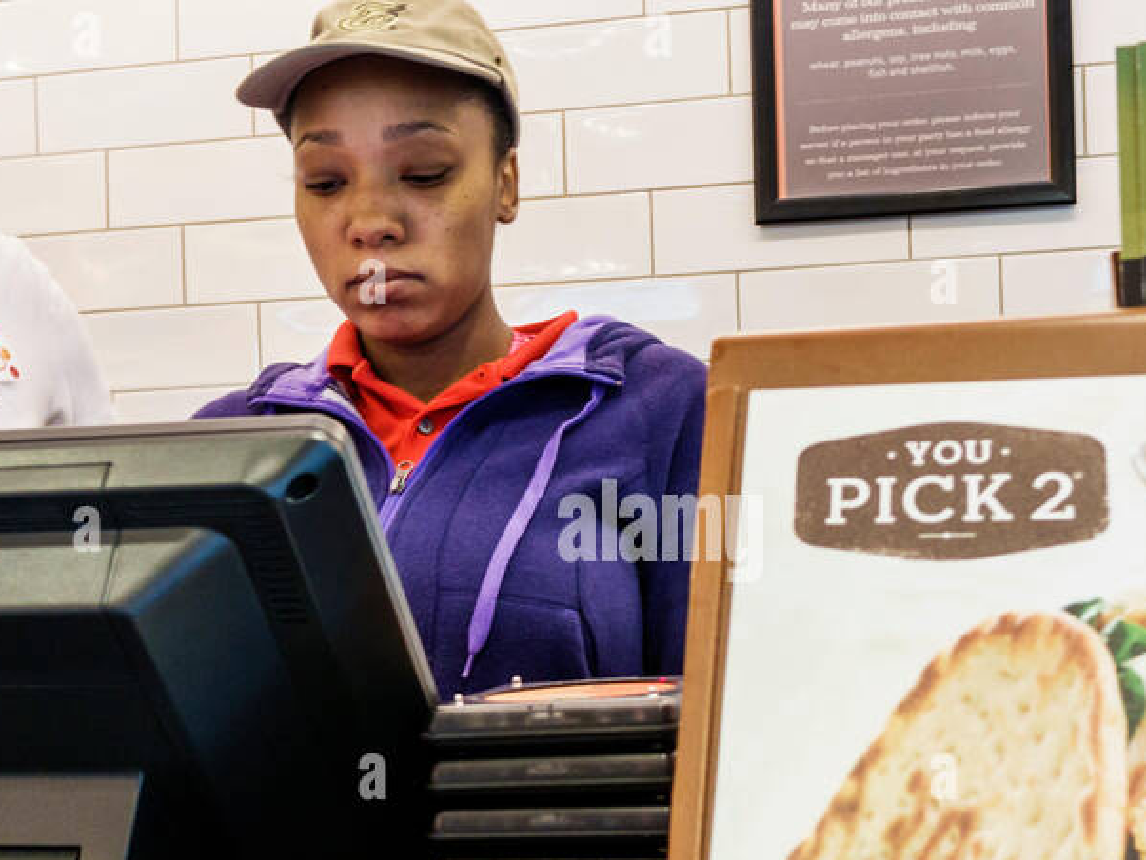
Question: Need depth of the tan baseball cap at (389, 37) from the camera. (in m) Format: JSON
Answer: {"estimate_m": 1.59}

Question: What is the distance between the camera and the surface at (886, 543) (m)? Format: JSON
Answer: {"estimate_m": 0.82}

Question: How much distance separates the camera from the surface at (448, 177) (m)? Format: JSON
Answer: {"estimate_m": 1.65}

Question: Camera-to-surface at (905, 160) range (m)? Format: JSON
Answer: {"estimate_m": 2.31}

